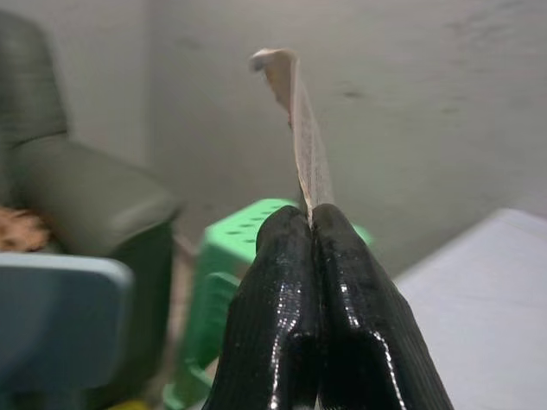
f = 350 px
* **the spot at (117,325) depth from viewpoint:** 44 centimetres
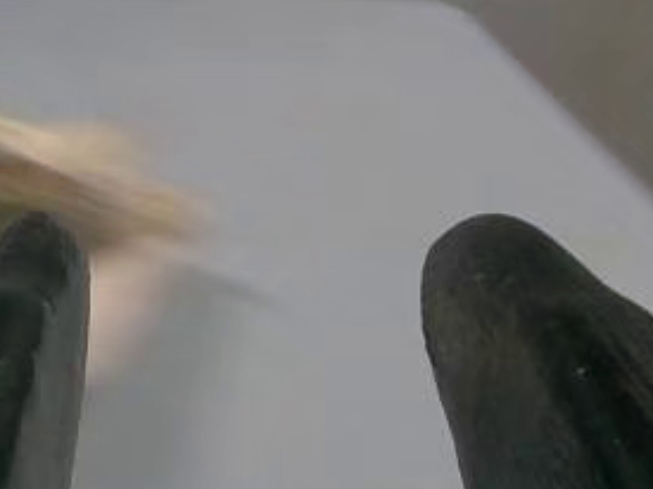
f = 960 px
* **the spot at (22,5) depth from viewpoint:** 75 centimetres
